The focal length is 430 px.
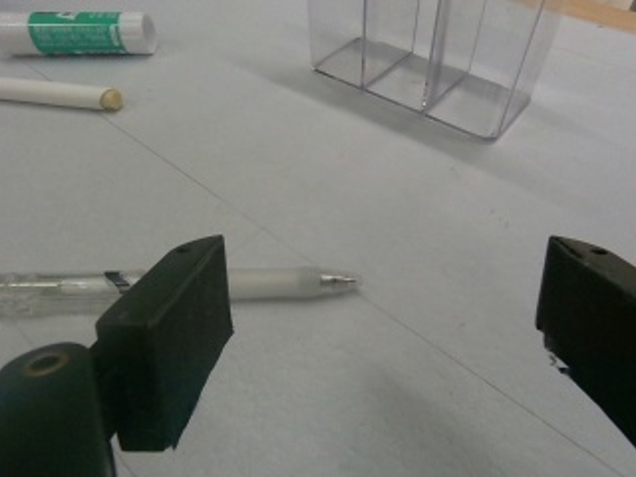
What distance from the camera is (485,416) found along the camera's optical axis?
0.14m

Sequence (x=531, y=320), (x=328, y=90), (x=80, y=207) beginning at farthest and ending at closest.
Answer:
(x=328, y=90) > (x=80, y=207) > (x=531, y=320)

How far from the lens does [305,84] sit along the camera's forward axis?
26.7cm

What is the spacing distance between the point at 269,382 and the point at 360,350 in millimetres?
33

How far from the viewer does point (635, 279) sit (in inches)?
2.90

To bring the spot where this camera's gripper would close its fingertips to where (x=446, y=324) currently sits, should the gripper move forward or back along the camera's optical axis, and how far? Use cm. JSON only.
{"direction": "forward", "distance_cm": 4.6}

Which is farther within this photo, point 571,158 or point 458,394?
point 571,158

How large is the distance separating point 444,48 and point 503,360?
0.483 feet

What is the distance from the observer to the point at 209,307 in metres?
0.08

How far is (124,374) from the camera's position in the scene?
2.56 inches

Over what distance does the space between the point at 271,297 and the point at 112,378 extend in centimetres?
10.5

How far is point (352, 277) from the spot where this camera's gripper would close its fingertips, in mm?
58

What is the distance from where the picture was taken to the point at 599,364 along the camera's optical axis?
0.08m

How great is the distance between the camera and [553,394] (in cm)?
13.9

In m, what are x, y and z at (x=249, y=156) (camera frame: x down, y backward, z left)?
(-0.042, -0.224, 0.035)

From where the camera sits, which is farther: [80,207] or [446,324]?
[80,207]

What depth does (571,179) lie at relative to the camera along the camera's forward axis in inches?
8.06

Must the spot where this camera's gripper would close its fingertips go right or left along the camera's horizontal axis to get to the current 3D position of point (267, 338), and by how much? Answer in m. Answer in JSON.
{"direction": "left", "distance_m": 0.034}

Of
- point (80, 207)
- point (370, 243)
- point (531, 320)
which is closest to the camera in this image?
point (531, 320)

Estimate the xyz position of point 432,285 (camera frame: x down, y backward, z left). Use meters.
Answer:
(0.019, -0.169, -0.045)

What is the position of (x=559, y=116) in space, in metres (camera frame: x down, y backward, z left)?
(-0.070, -0.238, -0.138)

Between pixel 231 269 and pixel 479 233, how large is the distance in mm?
107

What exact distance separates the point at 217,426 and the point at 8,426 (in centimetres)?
9.6

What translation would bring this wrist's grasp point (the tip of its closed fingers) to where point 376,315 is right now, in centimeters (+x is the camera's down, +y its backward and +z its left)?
(2.2, -5.0, -0.6)

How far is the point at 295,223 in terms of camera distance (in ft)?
0.63

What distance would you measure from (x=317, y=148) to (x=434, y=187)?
0.07m
